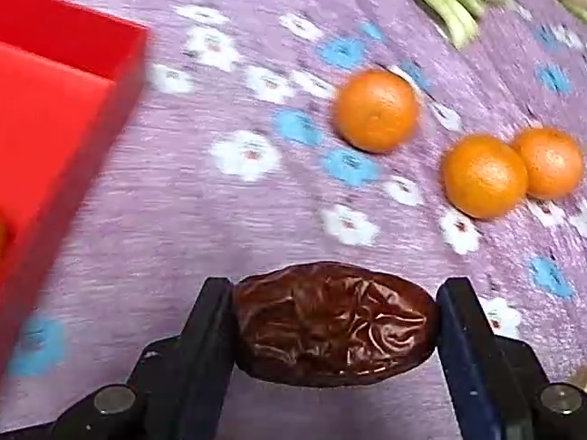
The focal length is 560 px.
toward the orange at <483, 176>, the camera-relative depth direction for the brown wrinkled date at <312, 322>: farther
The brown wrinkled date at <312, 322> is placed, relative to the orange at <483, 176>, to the left in this shot.
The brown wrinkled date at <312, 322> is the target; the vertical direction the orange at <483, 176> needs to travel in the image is down.
